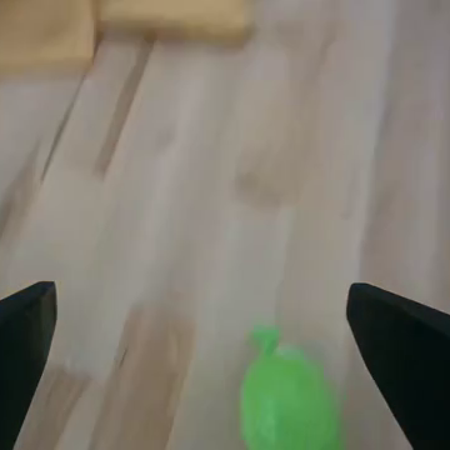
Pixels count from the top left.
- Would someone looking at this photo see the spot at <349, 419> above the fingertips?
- no
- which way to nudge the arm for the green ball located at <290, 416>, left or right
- right
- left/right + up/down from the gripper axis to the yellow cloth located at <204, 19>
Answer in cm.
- right: 1.8 cm, up: 10.3 cm
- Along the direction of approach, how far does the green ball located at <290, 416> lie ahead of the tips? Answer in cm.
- 5.9 cm
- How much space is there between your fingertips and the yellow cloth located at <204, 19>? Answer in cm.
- 28.1 cm
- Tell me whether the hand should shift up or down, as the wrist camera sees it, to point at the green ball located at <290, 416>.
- down
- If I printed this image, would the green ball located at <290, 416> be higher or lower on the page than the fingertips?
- lower
